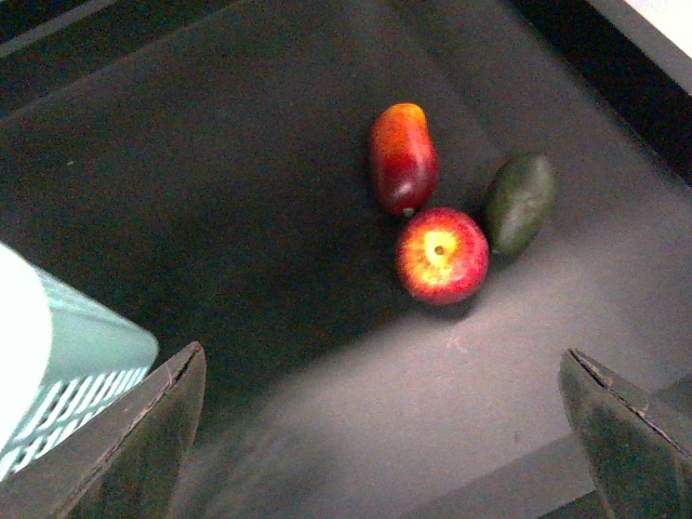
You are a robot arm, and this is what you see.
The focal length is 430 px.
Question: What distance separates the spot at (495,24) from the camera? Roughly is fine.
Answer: Roughly 20 inches.

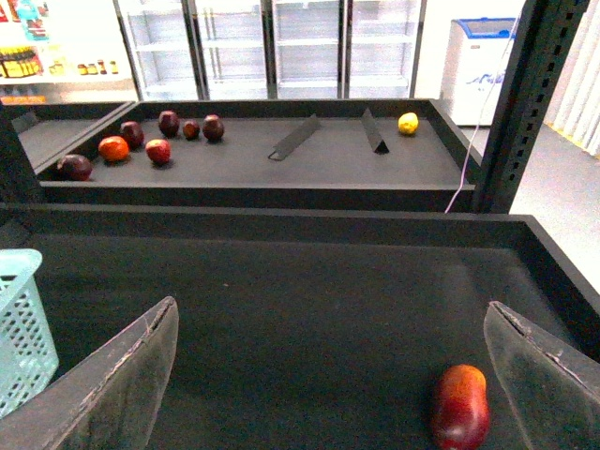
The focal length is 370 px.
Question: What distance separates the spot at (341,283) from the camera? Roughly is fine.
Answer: Roughly 28 inches.

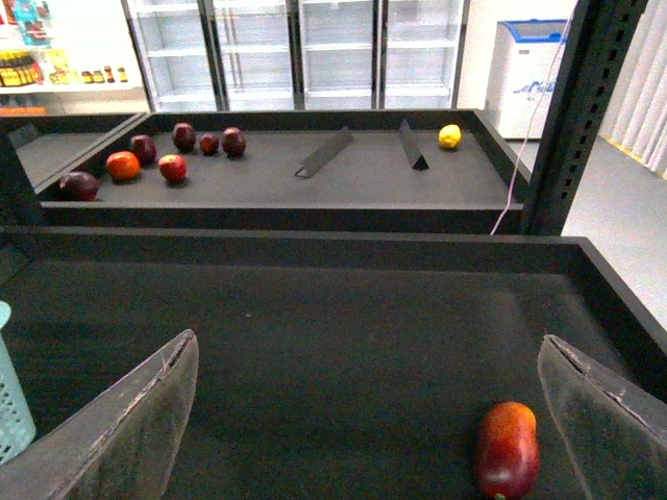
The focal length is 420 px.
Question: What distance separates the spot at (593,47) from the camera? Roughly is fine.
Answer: Roughly 24 inches.

